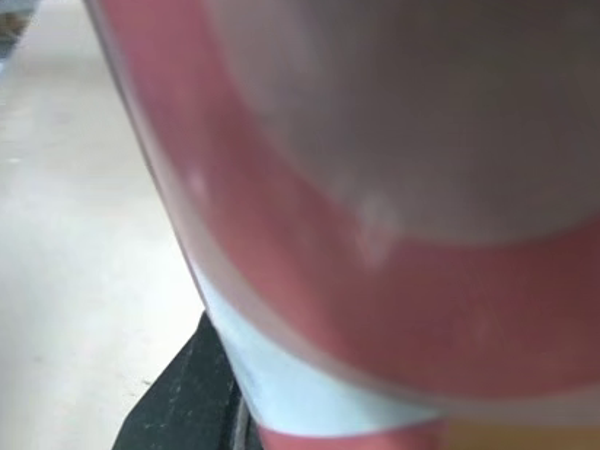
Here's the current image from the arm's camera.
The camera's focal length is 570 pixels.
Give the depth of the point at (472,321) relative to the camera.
~40 mm
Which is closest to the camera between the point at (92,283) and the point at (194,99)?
the point at (194,99)
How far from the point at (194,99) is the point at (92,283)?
~132 mm
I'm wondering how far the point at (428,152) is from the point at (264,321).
~19 mm
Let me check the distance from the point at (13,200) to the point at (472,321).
~195 mm
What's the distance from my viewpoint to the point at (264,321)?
~48 mm
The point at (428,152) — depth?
~41 mm
